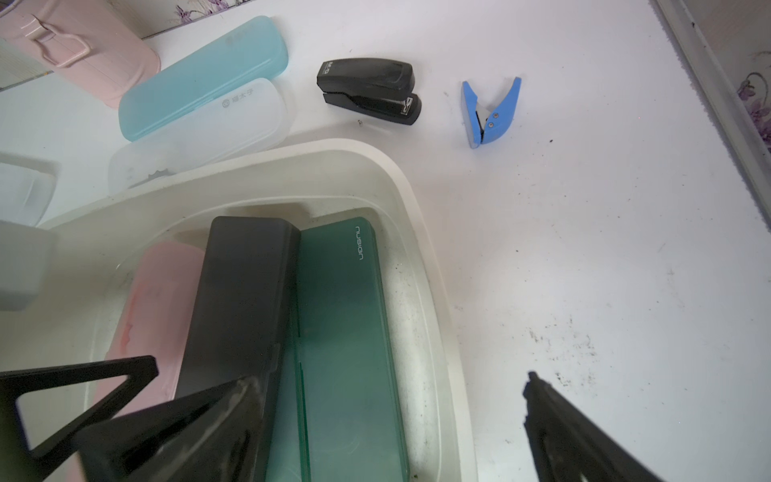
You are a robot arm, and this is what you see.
The z-distance from the camera to the blue clip @ column 488, row 117 is 9.3 inches.
Distance from the fingertips to the black stapler @ column 370, row 89: 9.5 inches.
Distance from the claw tips to the black pencil case @ column 246, row 292 is estimated at 6.4 inches.
Seen from the hand camera, aiming at the blue clip @ column 488, row 117 calls for a shift up.
The forward offset of the green pencil case @ column 346, row 334 from the gripper's fingertips along the gripper's axis is 3.9 inches.
To bring the tool in line with the green pencil case @ column 346, row 334, nudge it left.
